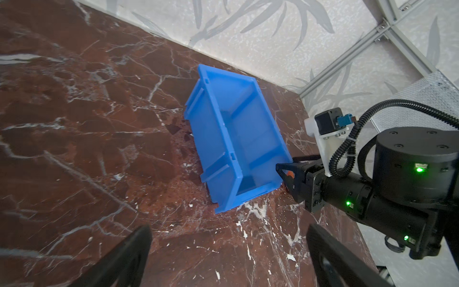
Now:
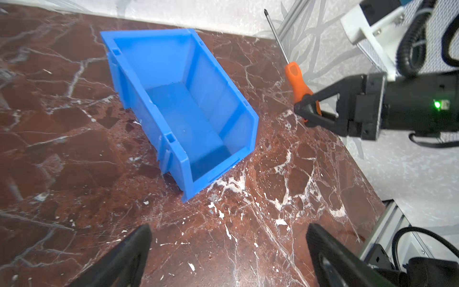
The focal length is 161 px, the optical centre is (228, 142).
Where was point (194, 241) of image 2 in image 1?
[222, 252]
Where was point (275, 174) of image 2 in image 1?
[290, 211]
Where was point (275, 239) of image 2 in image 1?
[286, 272]
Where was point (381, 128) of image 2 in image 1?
moved
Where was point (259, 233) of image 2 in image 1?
[273, 262]
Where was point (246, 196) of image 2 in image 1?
[266, 224]
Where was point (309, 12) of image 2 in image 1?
[332, 82]
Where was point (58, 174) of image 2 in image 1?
[132, 161]
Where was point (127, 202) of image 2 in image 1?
[177, 201]
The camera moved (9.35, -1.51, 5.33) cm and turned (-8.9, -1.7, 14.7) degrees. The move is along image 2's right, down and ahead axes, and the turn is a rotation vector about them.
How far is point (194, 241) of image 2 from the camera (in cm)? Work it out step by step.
In image 1: (222, 252)
Lens distortion: small, but non-square pixels can throw off triangulation
Estimated depth: about 25.7 cm
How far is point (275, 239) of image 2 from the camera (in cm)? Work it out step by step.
In image 1: (286, 272)
Lens distortion: small, but non-square pixels can throw off triangulation
Estimated depth: about 31.5 cm
